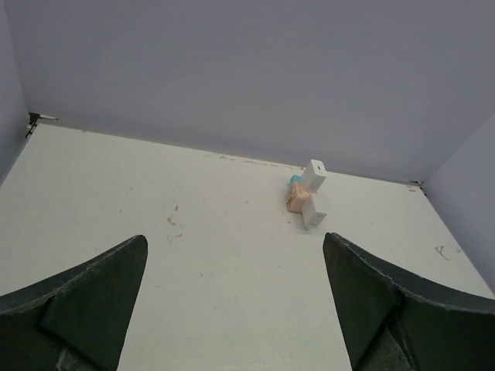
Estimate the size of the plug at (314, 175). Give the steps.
Actual span ~ 6.9 cm
Edges: (307, 187), (322, 162)
Span in pixels = sqrt((322 - 307)**2 + (187 - 162)**2) = 29 px
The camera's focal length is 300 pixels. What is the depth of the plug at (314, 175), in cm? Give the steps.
Depth = focal length * actual span / span in pixels = 300 * 6.9 / 29 = 71.4 cm
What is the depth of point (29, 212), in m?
0.51
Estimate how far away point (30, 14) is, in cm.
54.4
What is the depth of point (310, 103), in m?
0.75
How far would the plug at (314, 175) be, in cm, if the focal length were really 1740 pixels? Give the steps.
Depth = focal length * actual span / span in pixels = 1740 * 6.9 / 29 = 414.0 cm
